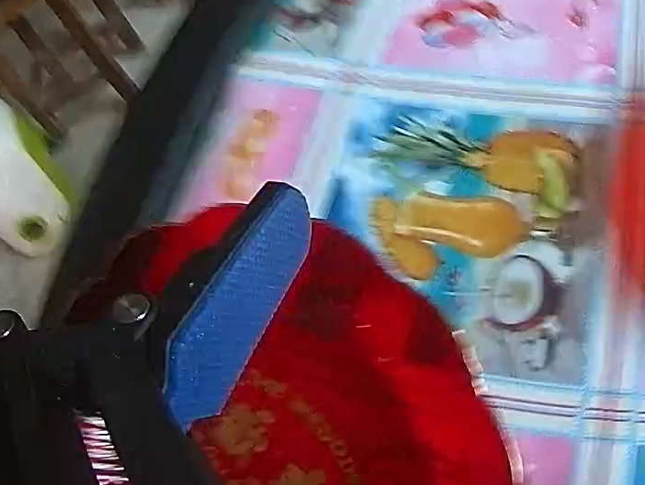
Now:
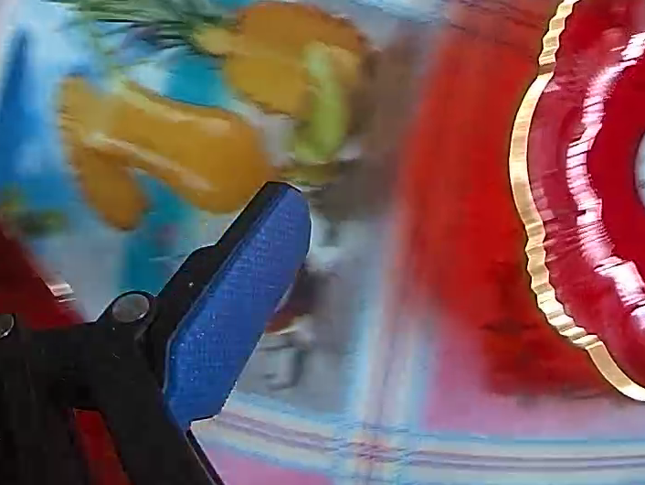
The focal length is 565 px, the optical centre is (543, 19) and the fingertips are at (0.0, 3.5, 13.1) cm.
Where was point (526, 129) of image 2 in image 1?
out of view
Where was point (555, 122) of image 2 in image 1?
out of view
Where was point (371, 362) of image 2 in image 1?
[602, 344]
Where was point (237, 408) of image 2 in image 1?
[500, 390]
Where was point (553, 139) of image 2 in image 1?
out of view
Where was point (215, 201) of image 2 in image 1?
[487, 251]
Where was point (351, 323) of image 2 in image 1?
[585, 317]
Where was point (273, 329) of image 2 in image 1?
[528, 327]
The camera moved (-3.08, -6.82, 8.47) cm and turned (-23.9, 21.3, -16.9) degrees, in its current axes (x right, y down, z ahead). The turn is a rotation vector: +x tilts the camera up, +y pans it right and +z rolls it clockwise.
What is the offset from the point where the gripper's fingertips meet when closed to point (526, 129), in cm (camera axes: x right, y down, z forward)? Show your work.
Match in image 1: out of view, so can't triangulate
Depth ≈ 14.3 cm
Right of the camera = (x − centre x) × depth ÷ focal length = (526 − 543) × 14.3 ÷ 565 = -0.4 cm
Down from the camera = (y − centre y) × depth ÷ focal length = (129 − 19) × 14.3 ÷ 565 = 2.8 cm
Offset = (right, down, depth) − fingertips = (-0.4, 2.8, 14.3) − (0.0, 3.5, 13.1) = (-0.4, -0.7, 1.2) cm
Between the fingers? maybe
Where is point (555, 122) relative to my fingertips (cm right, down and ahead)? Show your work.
Match in image 1: out of view, so can't triangulate
Depth ≈ 16.2 cm
Right of the camera = (x − centre x) × depth ÷ focal length = (555 − 543) × 16.2 ÷ 565 = 0.3 cm
Down from the camera = (y − centre y) × depth ÷ focal length = (122 − 19) × 16.2 ÷ 565 = 3.0 cm
Offset = (right, down, depth) − fingertips = (0.3, 3.0, 16.2) − (0.0, 3.5, 13.1) = (0.3, -0.5, 3.1) cm
Between the fingers? no
